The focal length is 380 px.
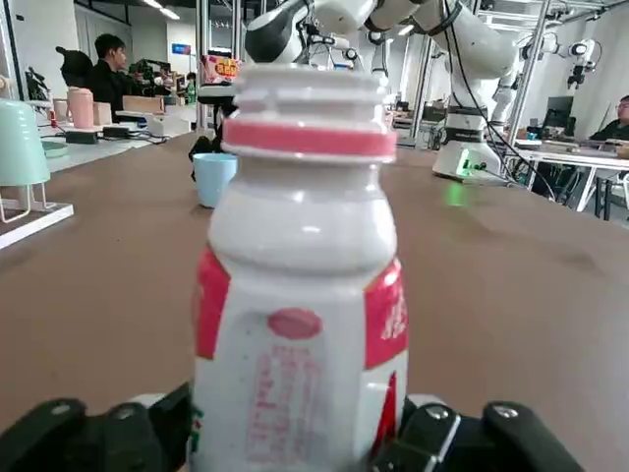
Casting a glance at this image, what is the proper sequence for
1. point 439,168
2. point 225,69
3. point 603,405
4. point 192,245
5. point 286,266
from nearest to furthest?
point 286,266 < point 603,405 < point 192,245 < point 439,168 < point 225,69

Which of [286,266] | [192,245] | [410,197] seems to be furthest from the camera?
[410,197]

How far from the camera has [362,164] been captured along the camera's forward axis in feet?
0.26

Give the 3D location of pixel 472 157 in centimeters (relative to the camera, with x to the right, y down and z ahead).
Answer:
(46.9, -25.2, 114.3)

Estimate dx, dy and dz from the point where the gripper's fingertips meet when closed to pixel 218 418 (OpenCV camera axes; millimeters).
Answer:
(-14, -11, -70)

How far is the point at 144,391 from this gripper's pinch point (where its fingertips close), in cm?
15.2

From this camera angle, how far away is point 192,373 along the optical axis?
132 mm

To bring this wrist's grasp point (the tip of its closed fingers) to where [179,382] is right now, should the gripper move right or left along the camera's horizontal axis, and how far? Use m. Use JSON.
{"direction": "left", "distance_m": 0.035}

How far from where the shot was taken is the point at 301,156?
0.07 meters

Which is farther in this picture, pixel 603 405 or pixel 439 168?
pixel 439 168

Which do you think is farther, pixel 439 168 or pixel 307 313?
pixel 439 168

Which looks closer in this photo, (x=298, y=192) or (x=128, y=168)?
(x=298, y=192)

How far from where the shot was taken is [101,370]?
0.27 metres

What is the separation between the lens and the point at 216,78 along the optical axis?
4.714 ft

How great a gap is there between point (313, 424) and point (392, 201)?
765 millimetres

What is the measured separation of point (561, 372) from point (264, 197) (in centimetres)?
34.0

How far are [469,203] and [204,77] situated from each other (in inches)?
42.62

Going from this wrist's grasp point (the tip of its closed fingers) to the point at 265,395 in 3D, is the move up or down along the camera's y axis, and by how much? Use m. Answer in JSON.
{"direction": "up", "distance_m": 0.017}

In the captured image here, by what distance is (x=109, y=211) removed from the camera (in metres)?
0.59

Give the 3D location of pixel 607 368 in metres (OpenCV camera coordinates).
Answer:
(0.251, 0.109, 0.325)

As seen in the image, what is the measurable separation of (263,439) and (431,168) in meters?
1.35

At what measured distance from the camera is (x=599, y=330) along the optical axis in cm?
38.3

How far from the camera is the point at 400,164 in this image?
52.55 inches

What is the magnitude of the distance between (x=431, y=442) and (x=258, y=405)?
0.04m

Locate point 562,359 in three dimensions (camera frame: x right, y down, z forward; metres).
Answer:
(0.216, 0.104, 0.332)

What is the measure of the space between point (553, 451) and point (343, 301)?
0.196 feet

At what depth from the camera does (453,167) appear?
1.16m
